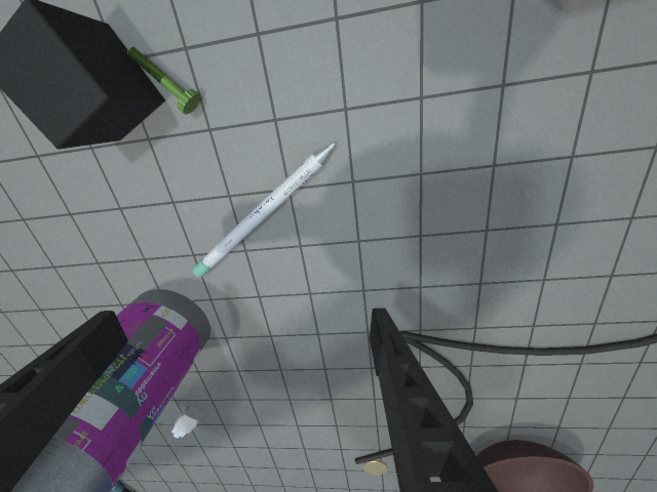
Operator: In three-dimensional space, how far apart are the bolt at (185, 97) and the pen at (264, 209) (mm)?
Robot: 63 mm
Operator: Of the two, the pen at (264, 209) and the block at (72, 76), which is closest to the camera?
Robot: the block
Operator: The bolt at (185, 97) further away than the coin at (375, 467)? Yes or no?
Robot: no
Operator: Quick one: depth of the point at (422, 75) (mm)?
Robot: 127 mm
